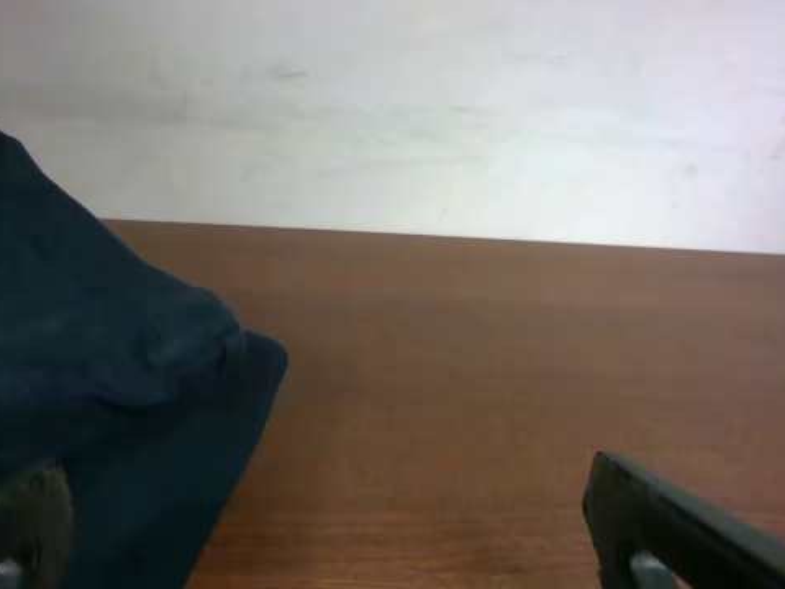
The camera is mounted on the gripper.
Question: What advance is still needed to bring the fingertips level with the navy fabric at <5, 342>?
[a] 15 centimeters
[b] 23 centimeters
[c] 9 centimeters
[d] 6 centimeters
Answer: [c]

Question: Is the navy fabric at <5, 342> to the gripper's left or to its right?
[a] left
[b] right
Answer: [a]

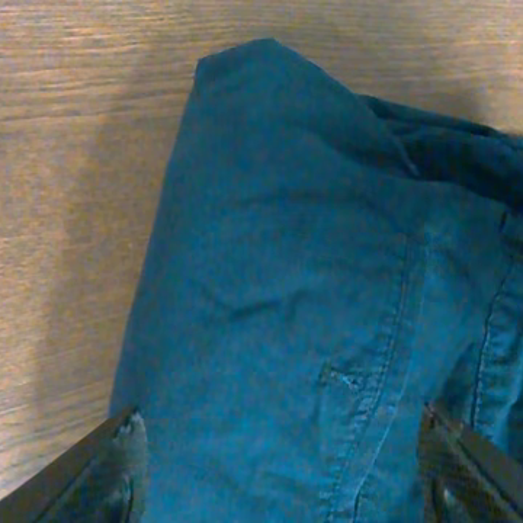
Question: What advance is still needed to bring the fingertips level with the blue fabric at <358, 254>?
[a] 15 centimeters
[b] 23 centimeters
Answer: [a]

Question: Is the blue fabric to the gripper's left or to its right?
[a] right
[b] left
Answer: [a]

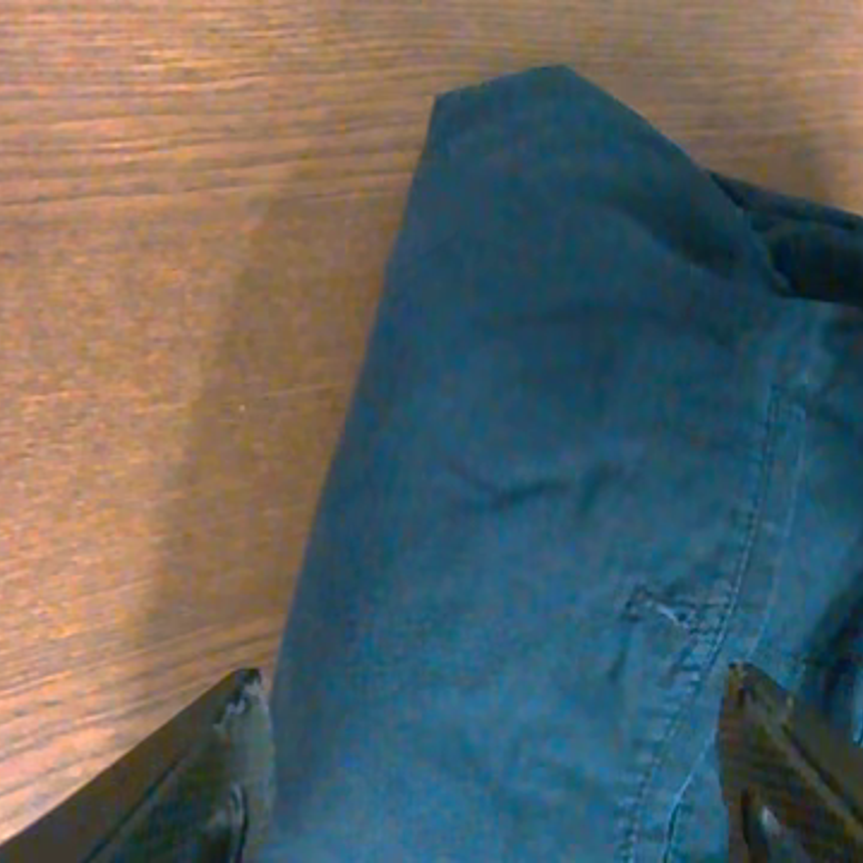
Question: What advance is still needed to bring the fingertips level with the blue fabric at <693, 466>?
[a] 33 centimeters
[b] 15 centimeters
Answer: [b]

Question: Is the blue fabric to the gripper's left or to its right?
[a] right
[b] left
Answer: [a]

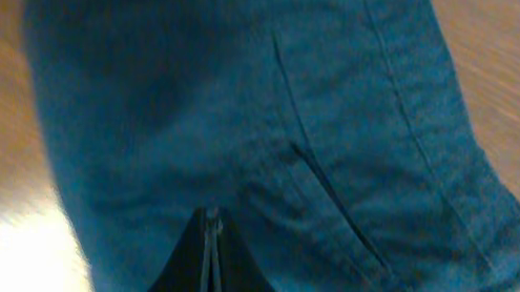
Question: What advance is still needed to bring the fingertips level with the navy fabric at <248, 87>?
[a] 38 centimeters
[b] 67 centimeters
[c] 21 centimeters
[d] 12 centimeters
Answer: [c]

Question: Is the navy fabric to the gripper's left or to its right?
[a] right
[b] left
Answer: [a]

